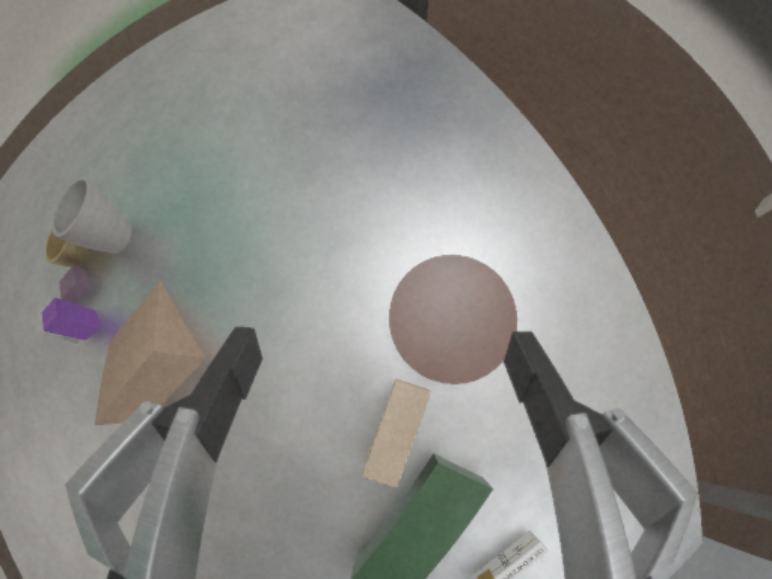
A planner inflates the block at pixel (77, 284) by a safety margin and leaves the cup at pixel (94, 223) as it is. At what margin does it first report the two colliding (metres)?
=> 0.04 meters
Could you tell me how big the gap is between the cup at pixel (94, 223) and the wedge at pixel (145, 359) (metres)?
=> 0.08 meters
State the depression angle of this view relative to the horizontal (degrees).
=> 75 deg
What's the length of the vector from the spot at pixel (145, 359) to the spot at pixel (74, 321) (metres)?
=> 0.15 meters
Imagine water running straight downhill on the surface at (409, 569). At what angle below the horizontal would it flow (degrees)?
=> 0 deg
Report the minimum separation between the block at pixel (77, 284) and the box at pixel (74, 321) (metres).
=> 0.03 meters
